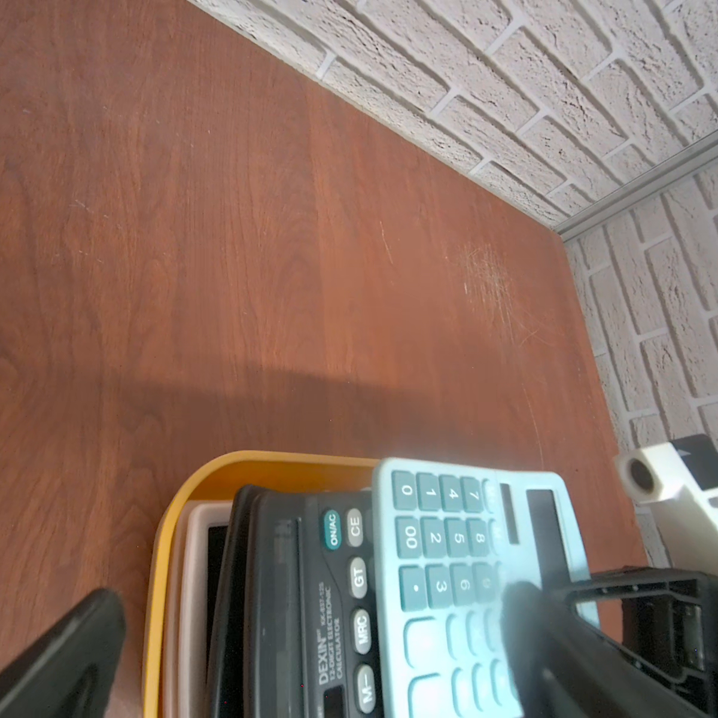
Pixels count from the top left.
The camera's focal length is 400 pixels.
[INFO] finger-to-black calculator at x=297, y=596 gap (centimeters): 8.8
